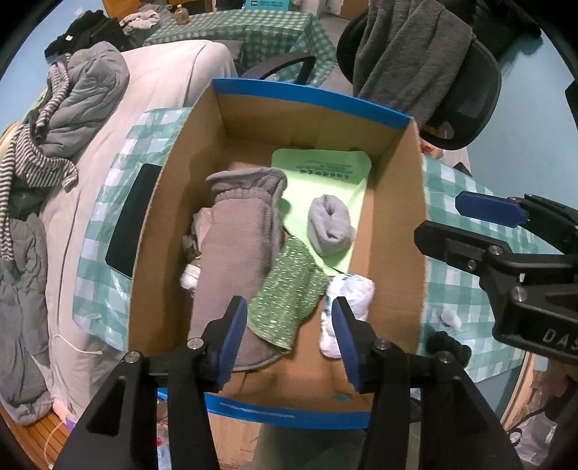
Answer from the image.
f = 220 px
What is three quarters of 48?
It's 36.

How much farther into the scene does the light green bag @ (325, 170) lie than the open cardboard box @ (394, 203)? Round it.
6 centimetres

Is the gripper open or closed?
It's open.

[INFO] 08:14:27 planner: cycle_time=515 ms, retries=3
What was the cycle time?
The cycle time was 515 ms.

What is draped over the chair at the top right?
It is a dark grey cloth, perhaps a towel.

From the camera's viewpoint, is the point @ (152, 87) closer in than the green sparkly cloth @ (289, 297)? Yes or no?
no

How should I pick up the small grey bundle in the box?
Pinch it gently around the middle.

